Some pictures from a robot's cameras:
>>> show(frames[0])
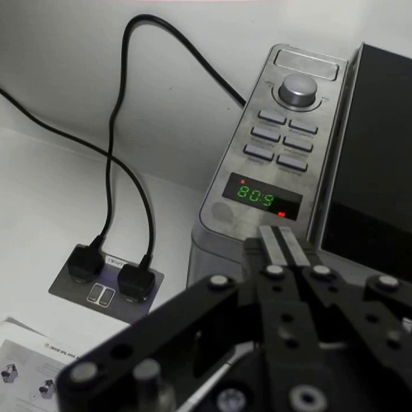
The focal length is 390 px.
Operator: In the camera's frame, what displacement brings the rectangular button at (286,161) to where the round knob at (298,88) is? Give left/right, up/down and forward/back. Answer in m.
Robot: 0.019 metres to the right; 0.068 metres up; 0.034 metres forward.
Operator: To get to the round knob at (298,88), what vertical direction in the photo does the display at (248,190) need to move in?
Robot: Up.
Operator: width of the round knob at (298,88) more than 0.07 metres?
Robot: No.
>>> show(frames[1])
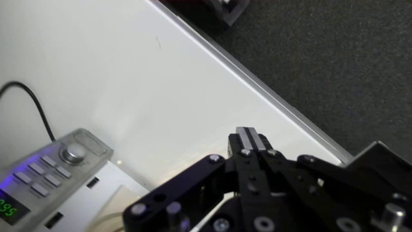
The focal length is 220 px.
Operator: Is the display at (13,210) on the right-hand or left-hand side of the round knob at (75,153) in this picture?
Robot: Left.
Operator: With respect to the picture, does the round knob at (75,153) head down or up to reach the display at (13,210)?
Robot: Down.
